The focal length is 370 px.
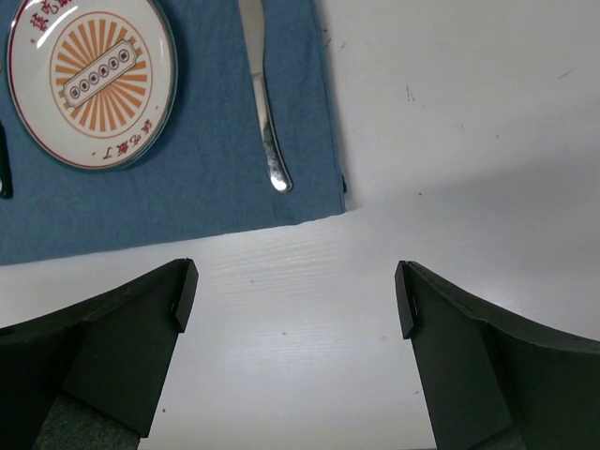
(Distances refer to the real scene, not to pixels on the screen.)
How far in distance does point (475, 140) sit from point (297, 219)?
0.17 m

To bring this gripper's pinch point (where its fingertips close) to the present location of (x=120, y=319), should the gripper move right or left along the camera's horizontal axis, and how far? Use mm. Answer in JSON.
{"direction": "left", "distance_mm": 44}

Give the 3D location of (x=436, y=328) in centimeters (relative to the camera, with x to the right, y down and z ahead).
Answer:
(3.8, 3.2, 10.9)

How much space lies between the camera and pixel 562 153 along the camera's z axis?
30.1 cm

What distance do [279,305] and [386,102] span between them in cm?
21.9

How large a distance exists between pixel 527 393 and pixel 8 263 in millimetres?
538

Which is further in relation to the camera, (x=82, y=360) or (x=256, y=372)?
(x=256, y=372)

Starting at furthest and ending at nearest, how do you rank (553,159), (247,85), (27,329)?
(247,85), (553,159), (27,329)

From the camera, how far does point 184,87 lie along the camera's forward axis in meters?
0.35

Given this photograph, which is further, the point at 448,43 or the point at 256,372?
the point at 256,372

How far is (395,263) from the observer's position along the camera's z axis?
1.126 ft

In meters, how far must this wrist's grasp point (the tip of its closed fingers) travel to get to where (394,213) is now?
0.21

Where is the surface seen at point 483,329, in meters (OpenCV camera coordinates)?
(0.038, 0.024, 0.080)

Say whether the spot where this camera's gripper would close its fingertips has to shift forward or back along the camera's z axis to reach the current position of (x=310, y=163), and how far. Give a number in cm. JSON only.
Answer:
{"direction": "forward", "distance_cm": 19.0}

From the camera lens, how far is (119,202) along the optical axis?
0.39m

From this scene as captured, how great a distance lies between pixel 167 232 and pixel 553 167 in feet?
1.19

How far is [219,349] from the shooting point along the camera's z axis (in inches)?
15.55

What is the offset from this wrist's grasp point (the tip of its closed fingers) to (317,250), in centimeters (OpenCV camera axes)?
(1.5, 0.9, 20.8)

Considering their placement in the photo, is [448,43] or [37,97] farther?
[37,97]

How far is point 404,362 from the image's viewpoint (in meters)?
0.35

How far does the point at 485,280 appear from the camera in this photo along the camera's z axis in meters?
0.33

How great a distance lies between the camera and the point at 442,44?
0.31 meters

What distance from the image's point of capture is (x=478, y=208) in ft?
1.05

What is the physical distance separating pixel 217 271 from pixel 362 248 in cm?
15.1

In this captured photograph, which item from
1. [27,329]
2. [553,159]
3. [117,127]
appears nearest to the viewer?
[27,329]

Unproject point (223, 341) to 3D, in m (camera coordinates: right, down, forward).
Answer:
(-0.091, 0.128, 0.393)

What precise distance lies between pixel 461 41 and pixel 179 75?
10.16 inches
